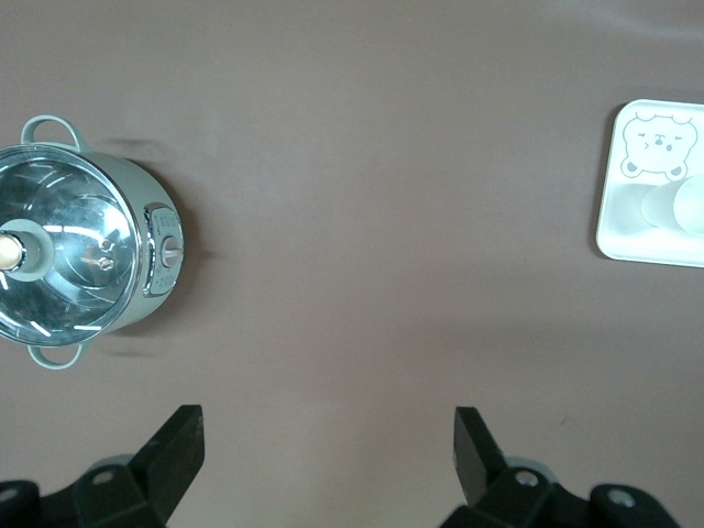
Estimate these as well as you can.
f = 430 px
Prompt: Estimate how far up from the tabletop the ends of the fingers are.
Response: 47 cm.

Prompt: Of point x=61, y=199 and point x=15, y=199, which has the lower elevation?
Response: Point x=61, y=199.

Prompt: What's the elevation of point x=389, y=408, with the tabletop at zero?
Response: 0 cm.

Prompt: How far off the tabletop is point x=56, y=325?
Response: 11 cm.

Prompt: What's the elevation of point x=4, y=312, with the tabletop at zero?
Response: 12 cm.

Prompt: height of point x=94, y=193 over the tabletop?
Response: 6 cm.

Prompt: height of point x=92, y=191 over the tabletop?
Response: 7 cm.

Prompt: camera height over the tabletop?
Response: 62 cm.

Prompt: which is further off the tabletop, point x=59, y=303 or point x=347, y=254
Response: Point x=59, y=303.

